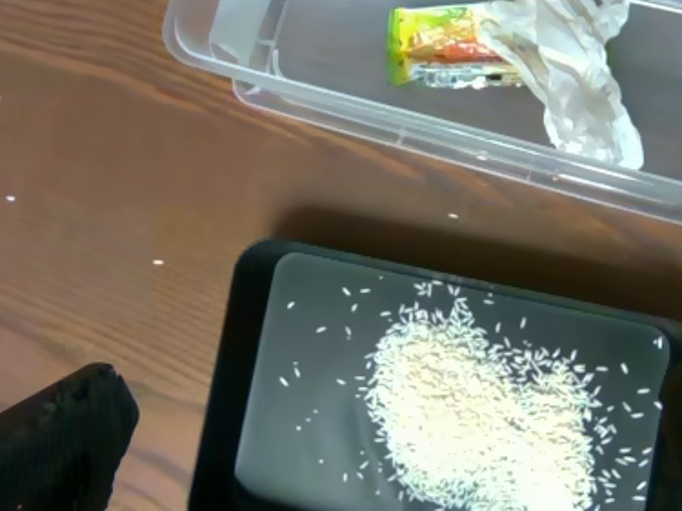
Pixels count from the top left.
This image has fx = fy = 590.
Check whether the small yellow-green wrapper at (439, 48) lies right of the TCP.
Yes.

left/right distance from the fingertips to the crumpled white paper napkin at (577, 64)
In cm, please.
10.0 to the right

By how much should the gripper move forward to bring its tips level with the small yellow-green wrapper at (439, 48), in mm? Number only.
286

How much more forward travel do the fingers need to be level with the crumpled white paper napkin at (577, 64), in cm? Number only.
24.1

